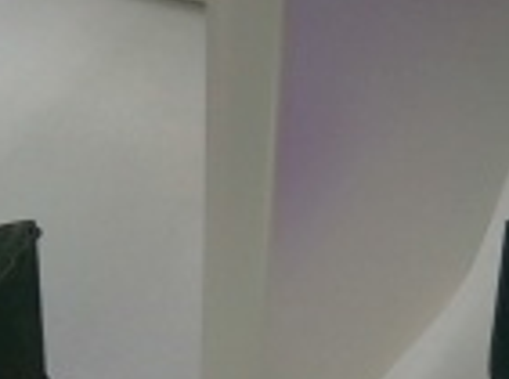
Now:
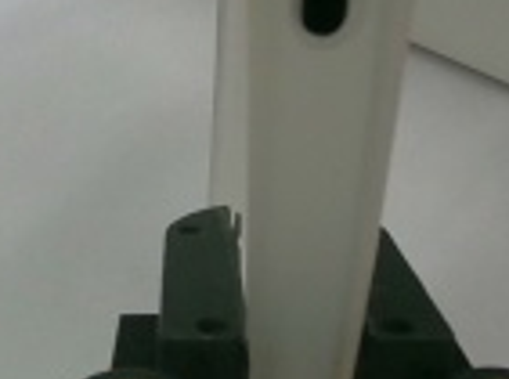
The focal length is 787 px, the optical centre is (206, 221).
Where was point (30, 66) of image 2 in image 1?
out of view
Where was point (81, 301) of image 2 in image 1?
out of view
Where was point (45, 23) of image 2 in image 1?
out of view
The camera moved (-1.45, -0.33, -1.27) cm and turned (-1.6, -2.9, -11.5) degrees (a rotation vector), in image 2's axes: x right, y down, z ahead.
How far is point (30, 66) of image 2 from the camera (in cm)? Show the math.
In image 1: out of view, so can't triangulate
Estimated depth ≈ 29.8 cm
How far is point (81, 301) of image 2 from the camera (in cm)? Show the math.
In image 1: out of view, so can't triangulate
Estimated depth ≈ 22.7 cm
